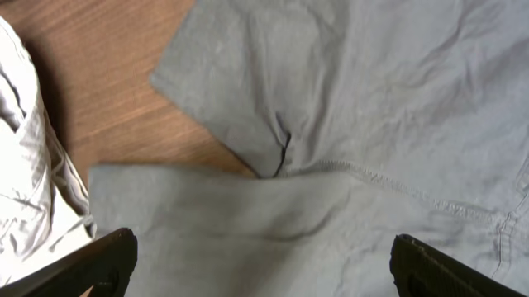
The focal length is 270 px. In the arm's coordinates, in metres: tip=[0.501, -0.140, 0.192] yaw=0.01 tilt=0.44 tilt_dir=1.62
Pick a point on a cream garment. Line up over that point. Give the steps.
Cream garment: at (45, 231)
Where the gripper would land: (267, 176)
Error right in the picture ≈ -0.218 m
Error up in the picture ≈ -0.052 m
Picture right, in the arm's axes = (cos(yaw), sin(yaw)) = (cos(0.01), sin(0.01)) = (1.000, 0.010)
Picture up, in the arm's axes = (-sin(yaw), cos(yaw)) = (-0.010, 1.000)
Move = error right · picture right + error up · picture up = -0.218 · (1.000, 0.010) + (-0.052) · (-0.010, 1.000) = (-0.217, -0.054) m
New position = tip + move = (0.501, -0.140) + (-0.217, -0.054) = (0.284, -0.194) m
Length of the move = √((-0.217)² + (-0.054)²) = 0.224 m
Lined up before the move (within 0.02 m)? 0.224 ≥ 0.02, so no
